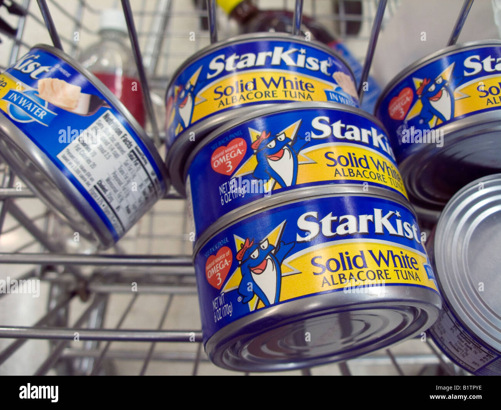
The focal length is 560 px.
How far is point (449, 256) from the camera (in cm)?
22.9
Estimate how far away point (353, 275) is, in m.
0.190
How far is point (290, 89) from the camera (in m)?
0.225
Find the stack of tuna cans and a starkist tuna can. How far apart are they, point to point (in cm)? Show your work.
Stack of tuna cans: at (294, 209), depth ≈ 19.9 cm
Starkist tuna can: at (312, 281), depth ≈ 19.0 cm
Gap in the image plane ≈ 2.5 cm
Depth gap = 19.9 − 19.0 = 0.9 cm
Straight-line distance = √(gap in the image plane² + depth gap²) = √(2.5² + 0.9²) = 2.7 cm
